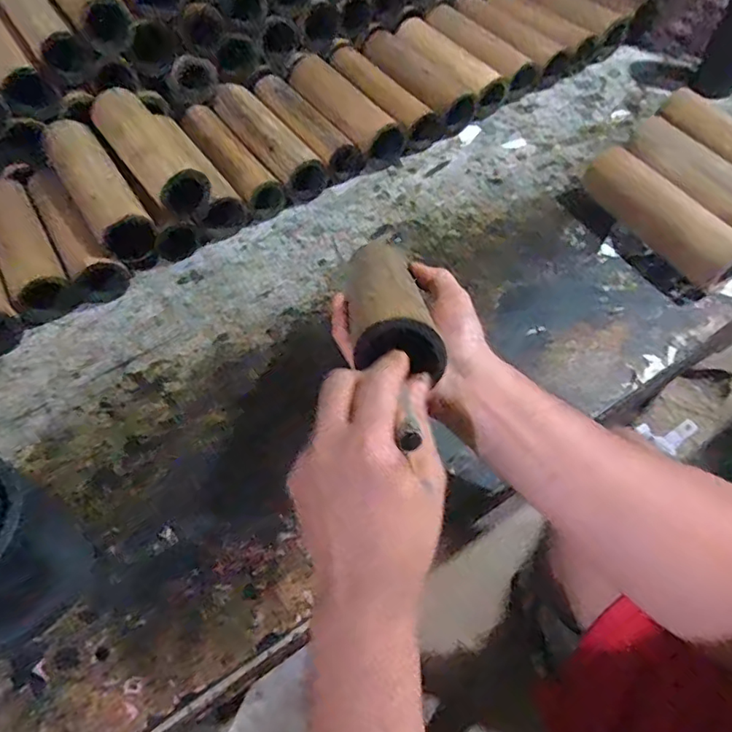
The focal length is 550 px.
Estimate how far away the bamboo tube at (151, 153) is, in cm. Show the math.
Opposite edges: (98, 94), (197, 211)
Real size: about 15.9 cm
Size in pixels = sqrt((197 - 98)^2 + (211 - 94)^2) = 153 px
Distance = focal length * real size / size in pixels = 550 * 15.9 / 153 = 57.2 cm
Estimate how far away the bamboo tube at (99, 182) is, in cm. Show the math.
Opposite edges: (53, 122), (143, 258)
Real size: about 16.6 cm
Size in pixels = sqrt((143 - 53)^2 + (258 - 122)^2) = 163 px
Distance = focal length * real size / size in pixels = 550 * 16.6 / 163 = 56.0 cm
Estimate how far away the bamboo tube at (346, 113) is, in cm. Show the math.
Opposite edges: (297, 61), (399, 156)
Real size: about 17.1 cm
Size in pixels = sqrt((399 - 297)^2 + (156 - 61)^2) = 139 px
Distance = focal length * real size / size in pixels = 550 * 17.1 / 139 = 67.7 cm
